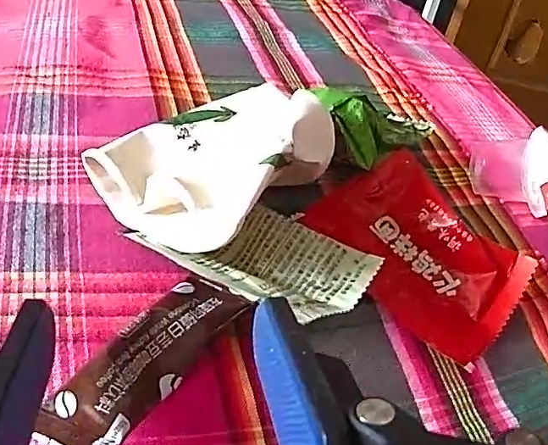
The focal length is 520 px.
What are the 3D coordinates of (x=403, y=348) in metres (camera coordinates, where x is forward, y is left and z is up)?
(0.185, -0.049, -0.046)

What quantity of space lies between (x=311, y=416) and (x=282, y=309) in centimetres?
3.5

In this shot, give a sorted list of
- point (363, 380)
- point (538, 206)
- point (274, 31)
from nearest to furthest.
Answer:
point (363, 380) → point (538, 206) → point (274, 31)

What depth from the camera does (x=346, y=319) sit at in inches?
7.38

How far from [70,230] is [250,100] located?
9.0cm

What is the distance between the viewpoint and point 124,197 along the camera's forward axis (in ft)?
0.62

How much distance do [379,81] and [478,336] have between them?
0.602 ft

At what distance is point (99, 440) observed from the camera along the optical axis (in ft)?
0.38

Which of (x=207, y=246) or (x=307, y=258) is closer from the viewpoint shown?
(x=207, y=246)

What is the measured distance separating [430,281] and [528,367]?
58 millimetres

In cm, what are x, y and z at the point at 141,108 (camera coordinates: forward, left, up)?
(24.1, 6.3, 5.5)

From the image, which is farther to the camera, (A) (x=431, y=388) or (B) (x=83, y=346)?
(A) (x=431, y=388)

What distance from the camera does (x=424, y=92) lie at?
0.33m

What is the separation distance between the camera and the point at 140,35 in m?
0.30

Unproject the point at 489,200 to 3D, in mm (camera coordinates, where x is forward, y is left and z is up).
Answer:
(268, -118, 10)

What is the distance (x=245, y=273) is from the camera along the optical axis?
6.48 inches

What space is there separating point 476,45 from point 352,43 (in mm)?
928

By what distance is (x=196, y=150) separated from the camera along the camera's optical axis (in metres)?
0.19

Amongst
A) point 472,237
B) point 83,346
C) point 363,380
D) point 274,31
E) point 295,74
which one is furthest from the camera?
point 274,31

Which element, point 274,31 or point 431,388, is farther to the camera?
point 274,31

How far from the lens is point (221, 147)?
0.19m

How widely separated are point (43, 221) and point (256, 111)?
0.09 m

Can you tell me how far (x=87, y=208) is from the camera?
0.624 feet
